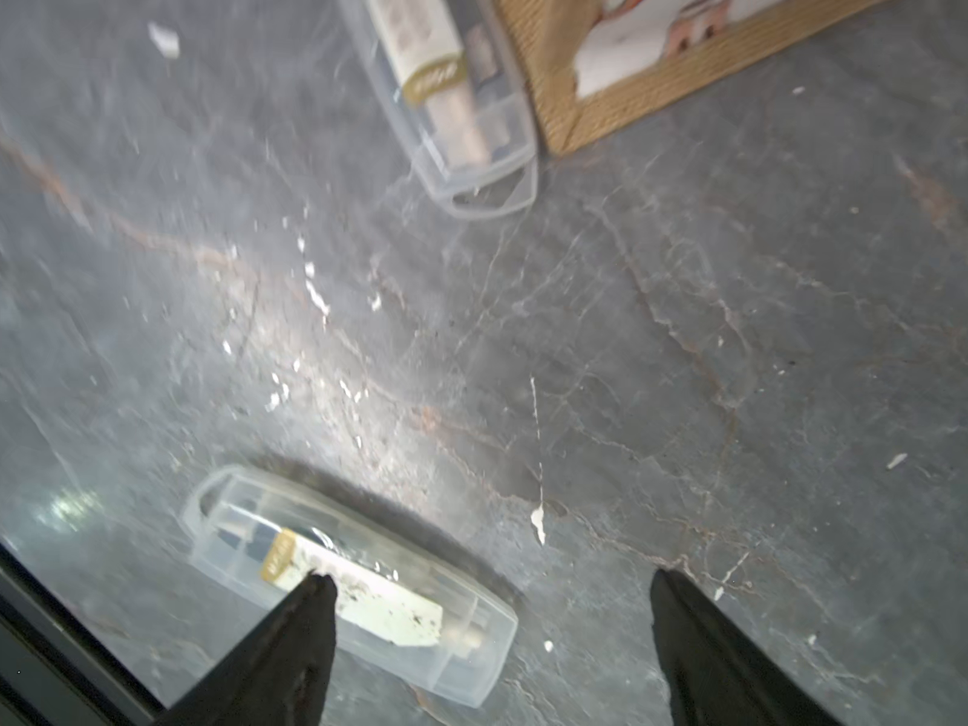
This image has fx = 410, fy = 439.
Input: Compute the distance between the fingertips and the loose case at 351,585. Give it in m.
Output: The loose case at 351,585 lies roughly 0.089 m from the fingertips.
